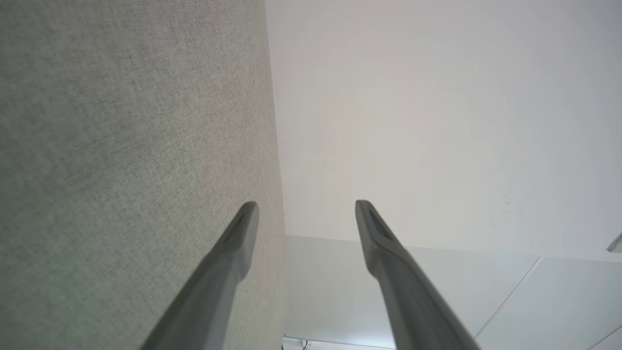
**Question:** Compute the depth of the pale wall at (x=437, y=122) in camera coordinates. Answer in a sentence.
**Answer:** The range from the camera to the pale wall at (x=437, y=122) is 21.5 in.

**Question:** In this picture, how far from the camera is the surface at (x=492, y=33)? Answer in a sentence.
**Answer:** Along the camera's viewing axis, the surface at (x=492, y=33) is 17.8 in out.

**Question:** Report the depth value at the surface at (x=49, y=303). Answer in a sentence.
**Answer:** The depth of the surface at (x=49, y=303) is 3.7 in.

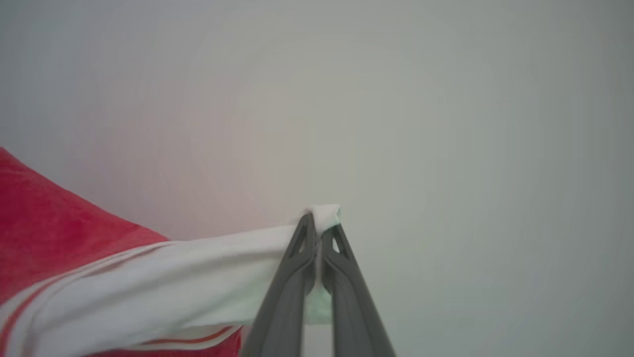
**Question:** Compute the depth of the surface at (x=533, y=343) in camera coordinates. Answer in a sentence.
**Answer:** The range from the camera to the surface at (x=533, y=343) is 8.1 in.

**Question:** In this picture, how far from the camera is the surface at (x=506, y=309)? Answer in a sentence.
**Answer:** Along the camera's viewing axis, the surface at (x=506, y=309) is 8.1 in out.

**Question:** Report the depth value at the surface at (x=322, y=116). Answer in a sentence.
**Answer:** The depth of the surface at (x=322, y=116) is 8.6 in.

